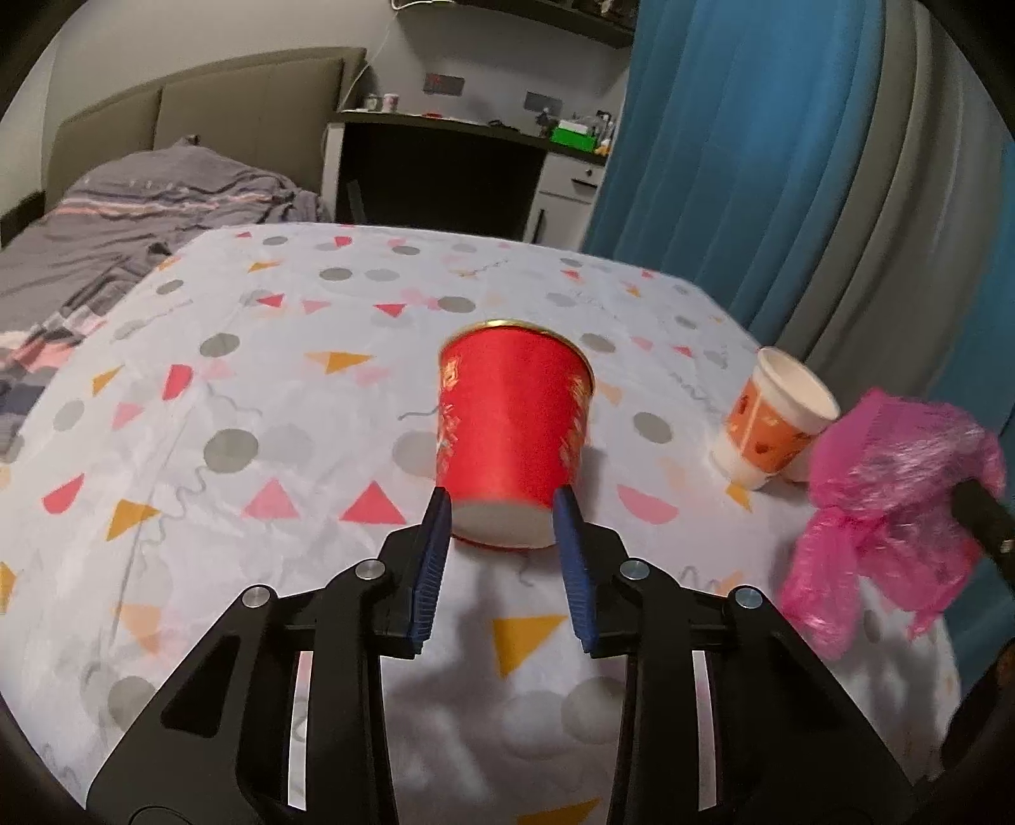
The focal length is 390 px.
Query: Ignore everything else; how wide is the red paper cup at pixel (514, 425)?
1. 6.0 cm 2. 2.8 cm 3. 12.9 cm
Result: 1. 6.0 cm
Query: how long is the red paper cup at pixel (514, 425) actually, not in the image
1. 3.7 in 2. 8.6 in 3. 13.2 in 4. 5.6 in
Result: 1. 3.7 in
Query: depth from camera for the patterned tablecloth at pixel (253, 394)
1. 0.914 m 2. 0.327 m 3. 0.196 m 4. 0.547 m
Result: 3. 0.196 m
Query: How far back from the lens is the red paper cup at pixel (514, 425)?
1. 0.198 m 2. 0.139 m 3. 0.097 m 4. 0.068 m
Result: 2. 0.139 m
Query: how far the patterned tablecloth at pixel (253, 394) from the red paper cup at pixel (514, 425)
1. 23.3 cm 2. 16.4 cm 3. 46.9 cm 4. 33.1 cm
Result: 2. 16.4 cm
